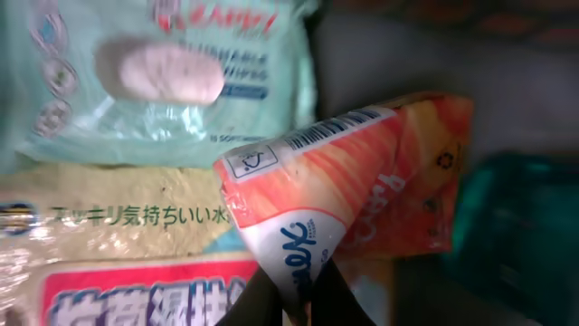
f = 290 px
For pixel (304, 152) and pixel (345, 71), which is farther from the camera? Reply in plain English.
Answer:
Farther: pixel (345, 71)
Compute the depth of pixel (305, 308) in camera coordinates. Reply in plain English.
Answer:
It's 7.5 centimetres away.
Along the viewing direction, how far away is pixel (292, 119)? Reply in plain English.
Answer:
The camera is 12.1 centimetres from pixel (292, 119).
what is distance of pixel (41, 22) to the camera
Reply in plain English.
Answer:
10.2 centimetres, roughly.
Can you tell how far pixel (377, 280) is from the camera? Reply in plain English.
Answer:
I'd say 13.2 centimetres.
